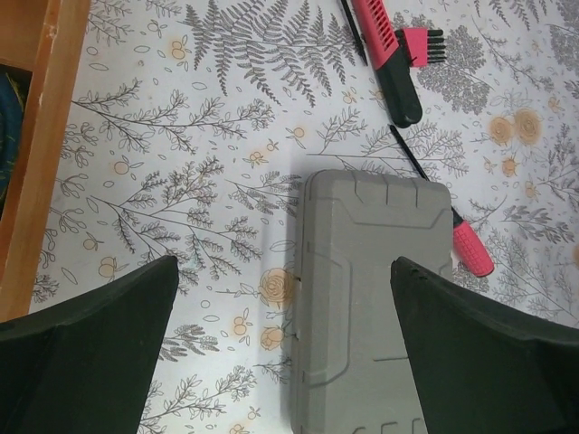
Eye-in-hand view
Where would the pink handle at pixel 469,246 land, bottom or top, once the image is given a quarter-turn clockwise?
Bottom
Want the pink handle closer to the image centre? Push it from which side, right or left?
Right
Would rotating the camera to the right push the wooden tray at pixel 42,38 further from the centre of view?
Yes
